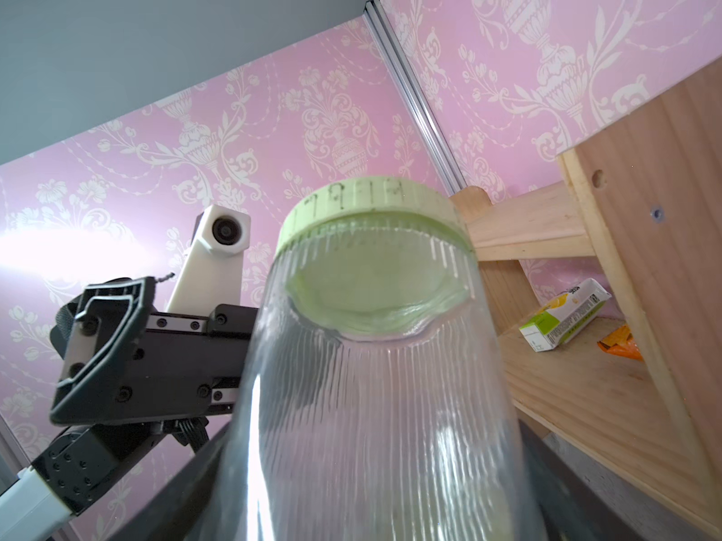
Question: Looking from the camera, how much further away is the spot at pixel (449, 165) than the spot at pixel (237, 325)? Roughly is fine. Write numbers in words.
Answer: fifty-one centimetres

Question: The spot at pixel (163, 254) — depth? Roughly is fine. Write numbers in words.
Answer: sixty-three centimetres

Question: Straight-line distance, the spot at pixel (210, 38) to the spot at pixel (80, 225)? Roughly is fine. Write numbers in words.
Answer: forty-five centimetres

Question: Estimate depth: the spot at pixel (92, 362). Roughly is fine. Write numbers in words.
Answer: fifteen centimetres

